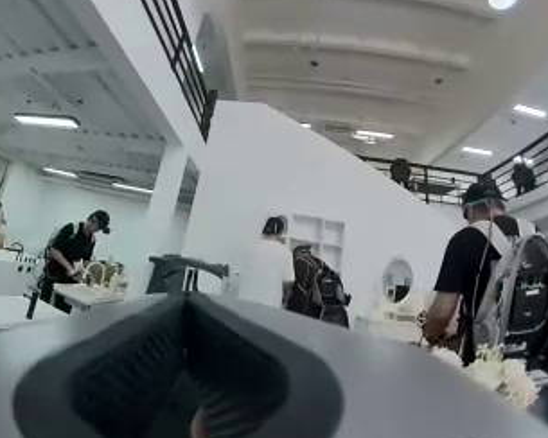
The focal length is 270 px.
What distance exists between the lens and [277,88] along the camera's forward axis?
784.2 centimetres

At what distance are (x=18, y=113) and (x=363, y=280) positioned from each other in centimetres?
555.3

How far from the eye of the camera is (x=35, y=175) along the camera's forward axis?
5691 mm

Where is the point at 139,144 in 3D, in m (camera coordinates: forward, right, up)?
(3.747, -2.066, 1.131)

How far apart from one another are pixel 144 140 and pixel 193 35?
190.7 centimetres

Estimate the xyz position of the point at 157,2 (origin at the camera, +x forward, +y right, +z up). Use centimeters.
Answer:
(202.8, -106.7, 220.5)

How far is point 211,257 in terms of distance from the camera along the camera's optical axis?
394.1cm

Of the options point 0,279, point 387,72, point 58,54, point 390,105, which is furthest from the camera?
point 390,105

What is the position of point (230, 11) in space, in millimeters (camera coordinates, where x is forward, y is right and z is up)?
(4414, -620, 4091)

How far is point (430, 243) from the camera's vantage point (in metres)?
4.306

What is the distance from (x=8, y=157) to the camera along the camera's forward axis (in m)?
4.881

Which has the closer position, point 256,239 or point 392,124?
point 256,239

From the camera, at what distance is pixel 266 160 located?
420.1cm

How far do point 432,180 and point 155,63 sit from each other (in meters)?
6.840

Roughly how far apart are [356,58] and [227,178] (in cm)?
506.2

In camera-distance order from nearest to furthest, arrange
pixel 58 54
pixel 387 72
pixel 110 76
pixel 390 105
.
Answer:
1. pixel 58 54
2. pixel 110 76
3. pixel 387 72
4. pixel 390 105

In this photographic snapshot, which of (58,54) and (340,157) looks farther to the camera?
(340,157)

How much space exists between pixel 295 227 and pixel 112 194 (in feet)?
16.891

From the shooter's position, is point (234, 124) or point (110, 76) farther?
point (234, 124)

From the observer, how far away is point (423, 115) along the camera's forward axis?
27.575ft

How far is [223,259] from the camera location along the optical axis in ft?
12.882

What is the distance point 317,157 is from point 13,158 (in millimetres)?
7696

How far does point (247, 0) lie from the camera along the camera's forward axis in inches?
194.13
